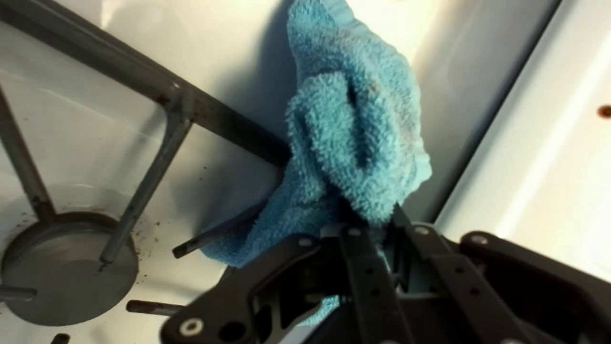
Operator: If I'm looking through this camera, how far away is the blue towel? A rough figure will do. Don't use digits.
Robot: Thirteen centimetres
Operator: Are the camera and the point at <408, 286> less than 20 centimetres apart? (Y/N)
Robot: Y
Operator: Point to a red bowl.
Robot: No red bowl in this image
